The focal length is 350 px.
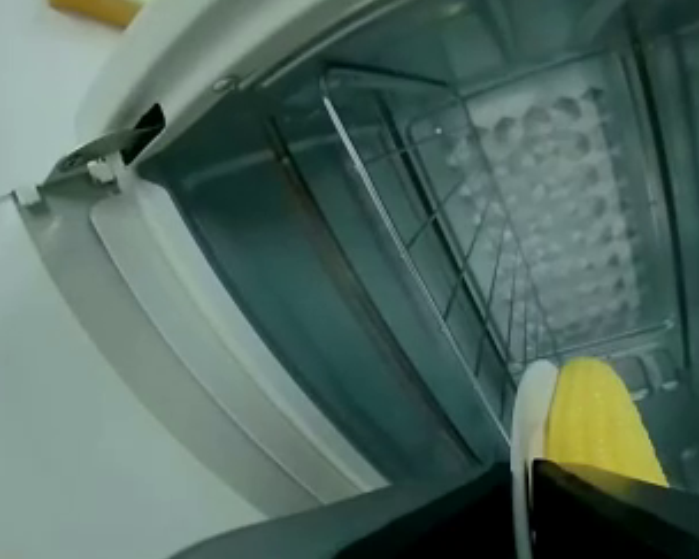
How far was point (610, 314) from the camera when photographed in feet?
0.916

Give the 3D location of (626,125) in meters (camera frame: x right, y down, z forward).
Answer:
(0.204, -0.131, 0.200)

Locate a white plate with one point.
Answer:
[523,438]

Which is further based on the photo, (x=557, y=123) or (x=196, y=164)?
(x=557, y=123)

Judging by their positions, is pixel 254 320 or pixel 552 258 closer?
pixel 254 320

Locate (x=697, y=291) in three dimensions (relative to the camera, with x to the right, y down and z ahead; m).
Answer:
(0.273, 0.007, 0.183)

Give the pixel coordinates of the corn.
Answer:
(596, 429)

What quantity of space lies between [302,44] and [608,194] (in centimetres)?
27.1

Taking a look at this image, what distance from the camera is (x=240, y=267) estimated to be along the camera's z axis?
155mm

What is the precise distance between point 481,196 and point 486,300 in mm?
105

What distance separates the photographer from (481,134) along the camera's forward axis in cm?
26.5

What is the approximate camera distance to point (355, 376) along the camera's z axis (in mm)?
180

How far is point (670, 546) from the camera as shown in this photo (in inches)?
1.25

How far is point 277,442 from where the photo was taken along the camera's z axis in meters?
0.143

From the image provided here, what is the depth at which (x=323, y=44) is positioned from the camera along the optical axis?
0.291 ft

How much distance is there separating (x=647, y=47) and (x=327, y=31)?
0.225 metres

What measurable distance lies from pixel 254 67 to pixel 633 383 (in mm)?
370

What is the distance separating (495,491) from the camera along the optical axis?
7.7 cm

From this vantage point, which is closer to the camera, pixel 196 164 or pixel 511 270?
pixel 196 164
